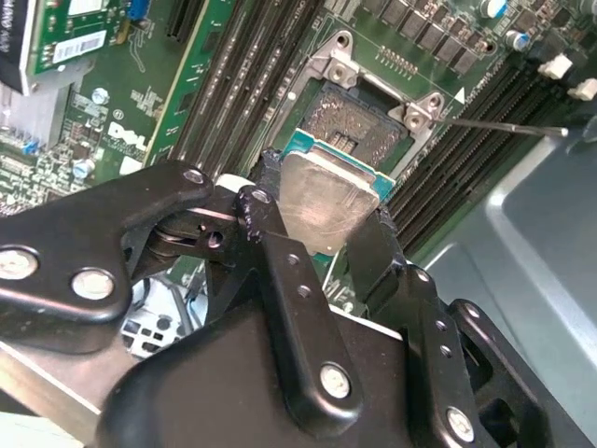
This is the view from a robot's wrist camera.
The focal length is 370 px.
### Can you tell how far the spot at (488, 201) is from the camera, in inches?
approximately 8.5in

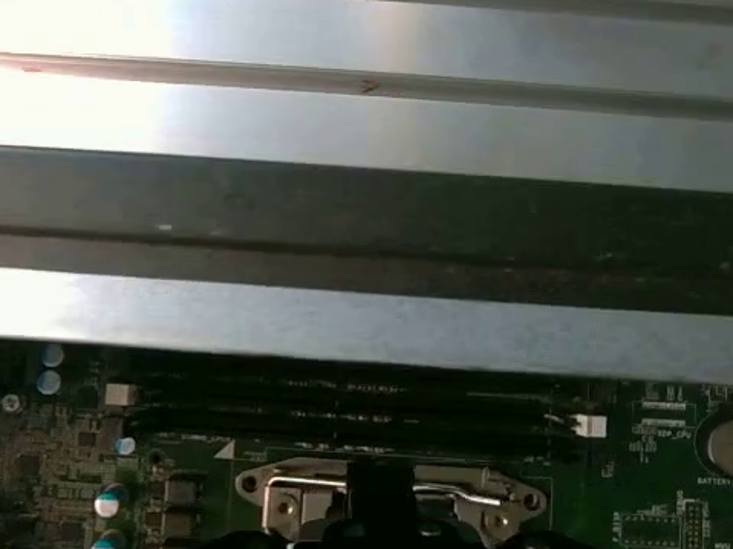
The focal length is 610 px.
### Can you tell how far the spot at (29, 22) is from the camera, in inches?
approximately 9.0in

